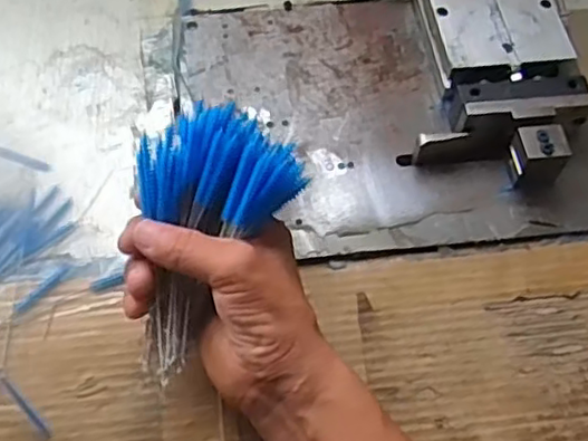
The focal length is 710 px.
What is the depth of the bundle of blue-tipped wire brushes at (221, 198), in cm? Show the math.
Opposite edges: (294, 146), (147, 360)
Actual size ≈ 15.3 cm
Size in pixels = √((294 - 147)² + (360 - 146)²) = 260 px
Distance = focal length · actual size / size in pixels = 710 · 15.3 / 260 = 41.8 cm
